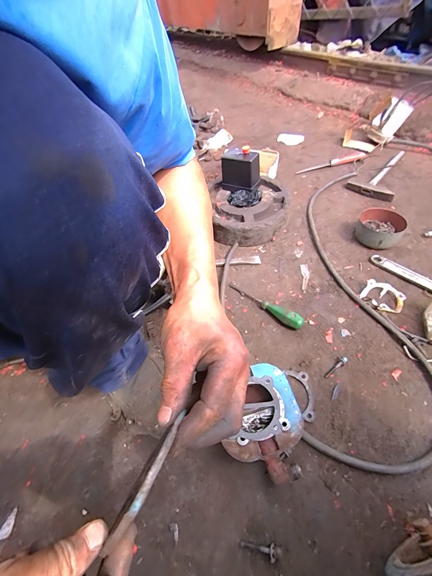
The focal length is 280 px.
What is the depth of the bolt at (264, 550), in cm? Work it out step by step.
Opposite edges: (241, 540), (278, 560)
True size across the view ≈ 5.2 cm
Size in the image = √((278 - 241)² + (560 - 540)²) = 42 px
Distance from the camera = focal length × true size / size in the image = 280 × 5.2 / 42 = 34.7 cm
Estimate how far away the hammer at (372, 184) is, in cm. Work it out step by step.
Opposite edges: (401, 150), (389, 202)
True size across the view ≈ 16.2 cm
Size in the image = √((401 - 389)² + (202 - 150)²) = 53 px
Distance from the camera = focal length × true size / size in the image = 280 × 16.2 / 53 = 85.6 cm
